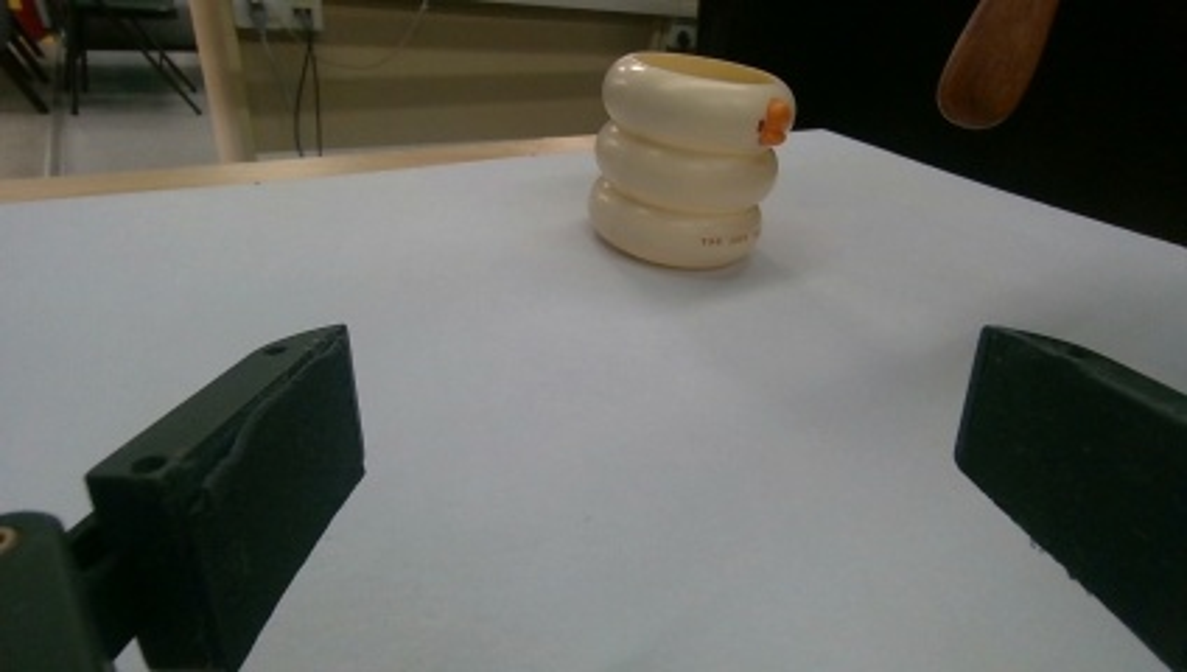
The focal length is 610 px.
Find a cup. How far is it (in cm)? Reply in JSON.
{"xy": [690, 158], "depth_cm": 30.8}
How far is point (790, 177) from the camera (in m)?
0.520
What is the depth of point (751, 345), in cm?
28.6
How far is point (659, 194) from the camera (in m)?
0.317
